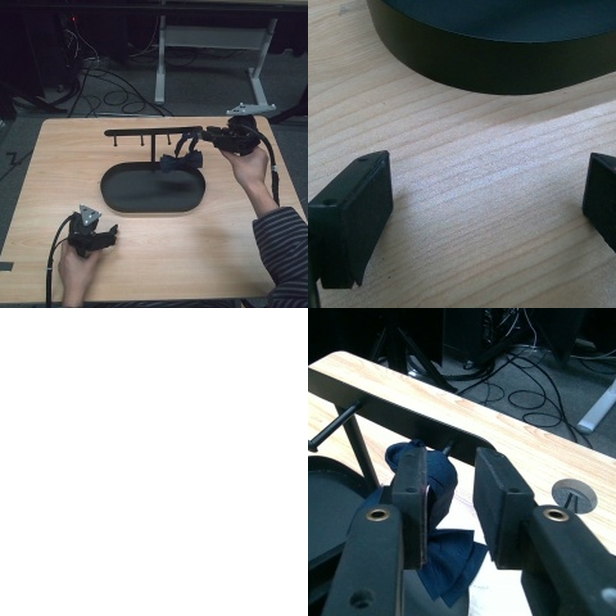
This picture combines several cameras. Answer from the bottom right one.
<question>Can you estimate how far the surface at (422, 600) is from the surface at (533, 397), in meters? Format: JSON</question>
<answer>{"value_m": 1.407}</answer>
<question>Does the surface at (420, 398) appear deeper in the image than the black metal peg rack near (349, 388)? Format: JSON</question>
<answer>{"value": true}</answer>
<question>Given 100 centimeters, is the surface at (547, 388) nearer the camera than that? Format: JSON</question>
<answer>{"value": false}</answer>
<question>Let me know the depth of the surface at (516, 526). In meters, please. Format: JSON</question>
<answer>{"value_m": 0.078}</answer>
